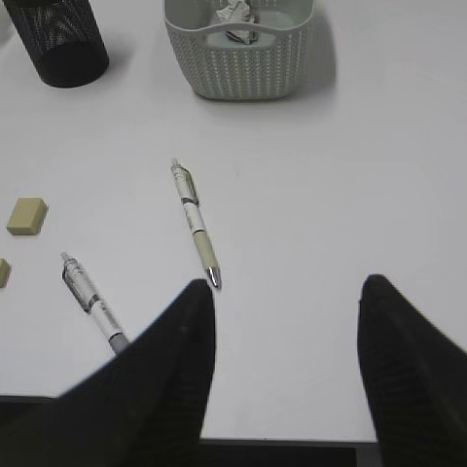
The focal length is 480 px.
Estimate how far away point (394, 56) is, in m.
0.562
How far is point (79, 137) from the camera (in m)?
0.481
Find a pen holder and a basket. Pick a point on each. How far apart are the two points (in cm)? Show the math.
Pen holder: at (59, 33), depth ≈ 48.8 cm
Basket: at (224, 68), depth ≈ 46.6 cm
Difference in the image plane ≈ 17.4 cm
Depth difference = 48.8 − 46.6 = 2.2 cm
Distance = √(difference in the image plane² + depth difference²) = √(17.4² + 2.2²) = 17.5 cm
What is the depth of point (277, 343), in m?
0.353
